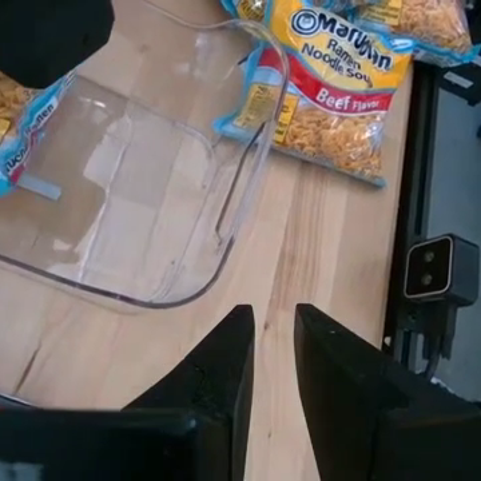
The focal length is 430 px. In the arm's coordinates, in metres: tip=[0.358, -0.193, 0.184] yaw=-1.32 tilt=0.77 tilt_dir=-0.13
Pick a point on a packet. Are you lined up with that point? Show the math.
Packet: pixel (350, 62)
Spot straight below the gripper: (147, 370)
Error right in the image ≈ 0.123 m
Error up in the image ≈ 0.219 m
Image right, in the arm's axes = (cos(yaw), sin(yaw)) = (cos(-1.32), sin(-1.32)) = (0.248, -0.969)
Image up, in the arm's axes = (-sin(yaw), cos(yaw)) = (0.969, 0.248)
Move = error right * image right + error up * image up = 0.123 * (0.248, -0.969) + 0.219 * (0.969, 0.248) = (0.243, -0.065) m
New position = tip + move = (0.358, -0.193) + (0.243, -0.065) = (0.601, -0.258) m
Length of the move = sqrt(0.243^2 + (-0.065)^2) = 0.252 m
Lined up (within 0.02 m)? 0.252 >= 0.02, so no
